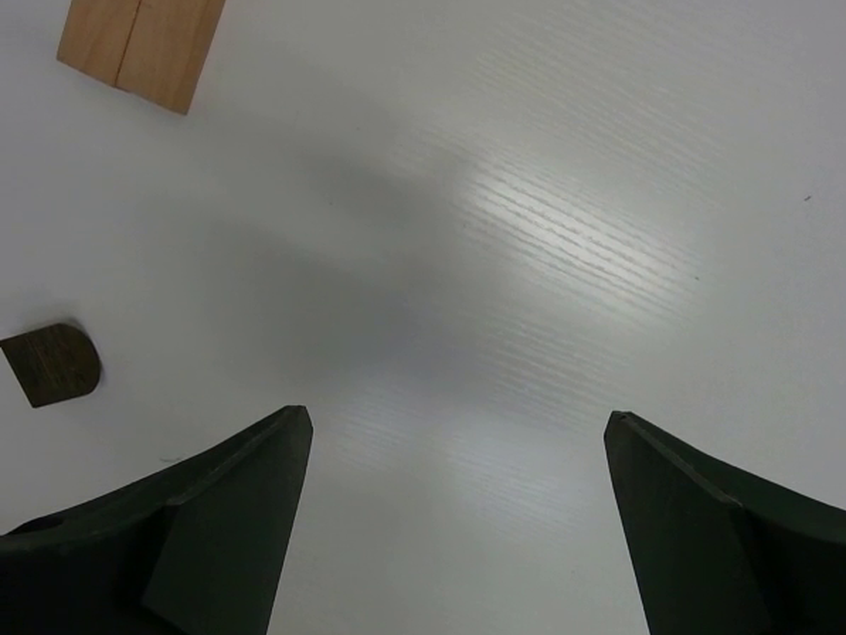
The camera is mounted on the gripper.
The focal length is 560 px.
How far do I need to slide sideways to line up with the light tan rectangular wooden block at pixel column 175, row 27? left by 114 mm
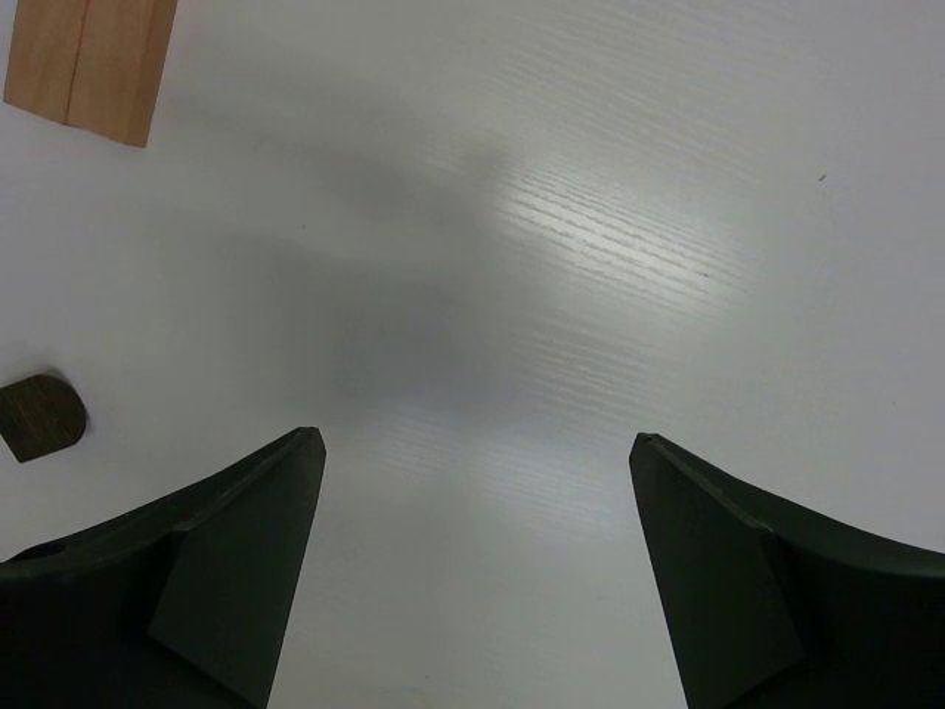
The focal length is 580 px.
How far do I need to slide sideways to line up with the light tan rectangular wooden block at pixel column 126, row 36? left by 134 mm
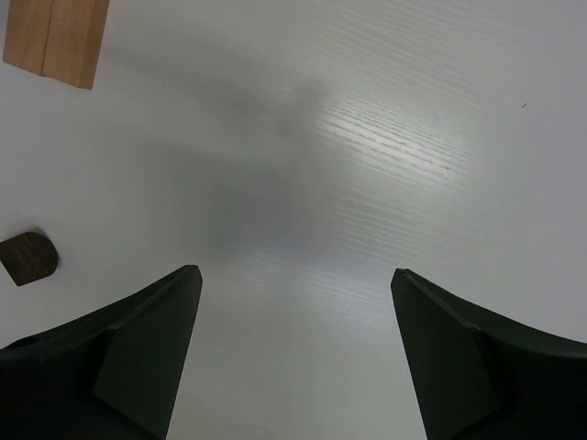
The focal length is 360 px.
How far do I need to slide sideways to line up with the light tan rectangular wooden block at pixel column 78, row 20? left by 131 mm
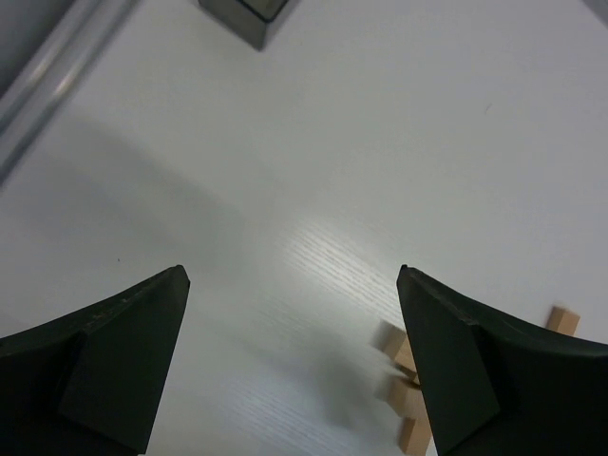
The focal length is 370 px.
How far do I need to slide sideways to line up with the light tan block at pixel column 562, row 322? right by 303 mm
